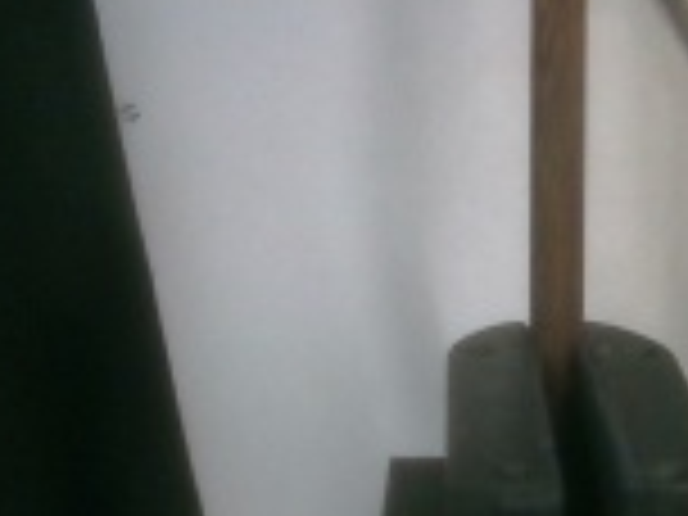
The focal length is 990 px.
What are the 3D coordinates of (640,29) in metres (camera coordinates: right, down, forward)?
(0.045, -0.035, 0.149)

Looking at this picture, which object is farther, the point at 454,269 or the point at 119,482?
the point at 119,482

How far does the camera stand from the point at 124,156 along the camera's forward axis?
0.151 metres

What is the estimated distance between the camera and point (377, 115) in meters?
0.149

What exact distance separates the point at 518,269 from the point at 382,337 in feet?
0.073

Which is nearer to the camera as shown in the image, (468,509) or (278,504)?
(468,509)

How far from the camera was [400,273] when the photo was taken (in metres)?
0.144

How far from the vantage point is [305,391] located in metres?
0.142

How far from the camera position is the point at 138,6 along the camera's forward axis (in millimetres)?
155

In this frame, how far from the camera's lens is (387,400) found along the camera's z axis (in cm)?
14.1

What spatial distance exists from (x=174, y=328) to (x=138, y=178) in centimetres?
2.3

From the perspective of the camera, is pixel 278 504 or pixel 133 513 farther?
pixel 133 513

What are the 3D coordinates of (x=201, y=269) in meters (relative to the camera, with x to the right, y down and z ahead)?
(-0.020, 0.002, 0.147)

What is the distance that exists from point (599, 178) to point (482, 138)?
0.019 metres

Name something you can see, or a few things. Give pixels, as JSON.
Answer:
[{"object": "thin dark wooden stick", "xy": [559, 65]}]

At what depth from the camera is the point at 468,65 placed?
0.150 meters

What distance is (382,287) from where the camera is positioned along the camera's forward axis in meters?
0.144

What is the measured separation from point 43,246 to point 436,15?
0.094 metres
